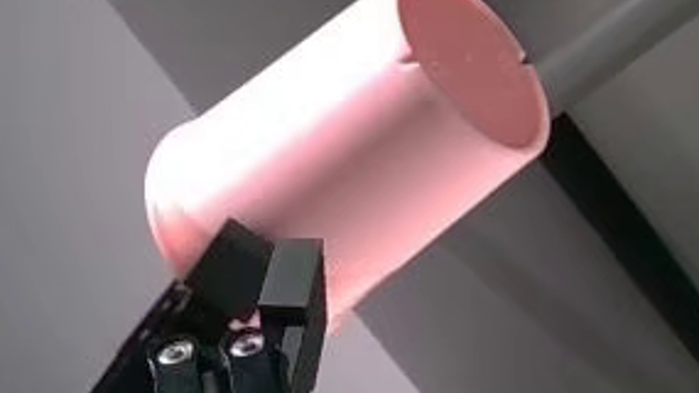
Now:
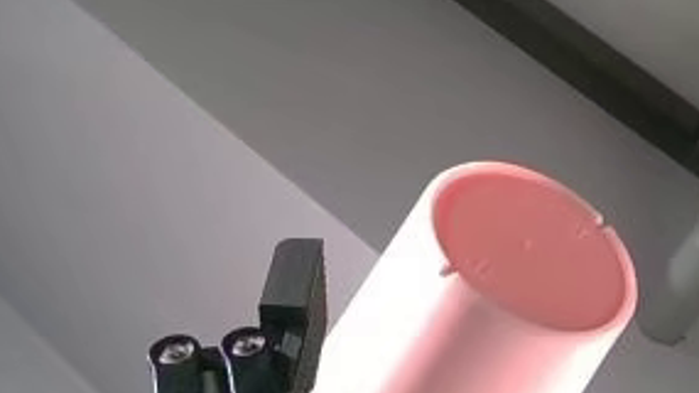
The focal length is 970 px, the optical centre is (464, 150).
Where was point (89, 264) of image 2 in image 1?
out of view
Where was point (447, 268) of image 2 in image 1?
[408, 57]
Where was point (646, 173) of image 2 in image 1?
hidden
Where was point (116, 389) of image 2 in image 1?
out of view
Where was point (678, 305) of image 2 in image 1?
hidden
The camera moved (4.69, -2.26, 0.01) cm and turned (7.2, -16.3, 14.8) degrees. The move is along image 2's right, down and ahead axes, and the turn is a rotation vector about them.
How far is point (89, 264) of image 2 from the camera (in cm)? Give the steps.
Same point in image 1: out of view, so can't triangulate
Depth ≈ 103.7 cm
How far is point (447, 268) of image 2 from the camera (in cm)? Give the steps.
Same point in image 1: (408, 57)
Lens distortion: small
Without the rotation = (408, 57) rotated by (-7.2, 16.3, -14.8) degrees = (678, 159)
Disparity in x = 678 - 447 = 231 px
Pixels from centre = 678 - 464 = 214 px
Depth = (focal length * move right - pixels from centre * move ahead) / disparity = (970 * 4.69 - 214 * 0.01) / 231 = (4549.3 - 2.14) / 231 = 4547.16 / 231 = 19.7 cm
